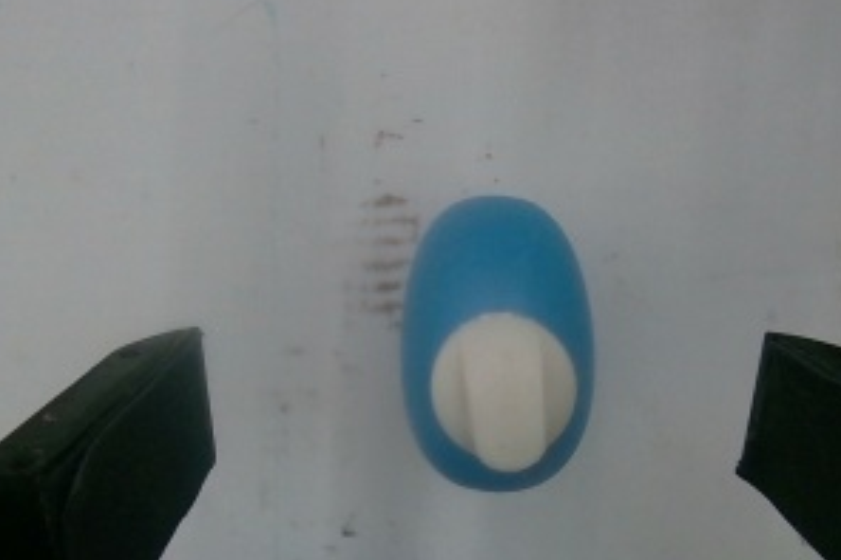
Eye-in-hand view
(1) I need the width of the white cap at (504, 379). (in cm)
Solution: Around 3.3 centimeters, I'd say.
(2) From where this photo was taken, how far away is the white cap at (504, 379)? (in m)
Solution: That's 0.135 meters.
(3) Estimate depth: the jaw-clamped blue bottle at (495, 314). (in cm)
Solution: 14.5 centimeters or so.
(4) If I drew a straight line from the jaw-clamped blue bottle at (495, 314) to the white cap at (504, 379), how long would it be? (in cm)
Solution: It comes to 1.8 centimeters.
